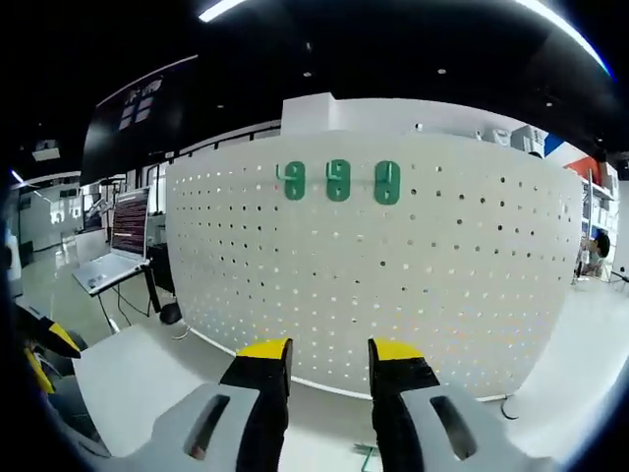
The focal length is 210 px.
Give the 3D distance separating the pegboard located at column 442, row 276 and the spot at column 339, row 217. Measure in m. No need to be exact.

~0.13 m

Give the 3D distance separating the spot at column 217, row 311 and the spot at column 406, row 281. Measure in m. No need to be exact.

~0.31 m

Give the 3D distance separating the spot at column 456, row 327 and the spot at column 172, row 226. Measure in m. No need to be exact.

~0.50 m

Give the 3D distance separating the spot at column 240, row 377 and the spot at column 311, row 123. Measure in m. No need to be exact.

~2.91 m

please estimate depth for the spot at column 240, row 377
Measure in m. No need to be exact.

~0.06 m

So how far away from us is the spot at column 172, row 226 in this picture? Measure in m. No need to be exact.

~0.33 m

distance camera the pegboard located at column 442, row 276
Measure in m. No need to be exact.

~0.19 m

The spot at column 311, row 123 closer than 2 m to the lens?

No

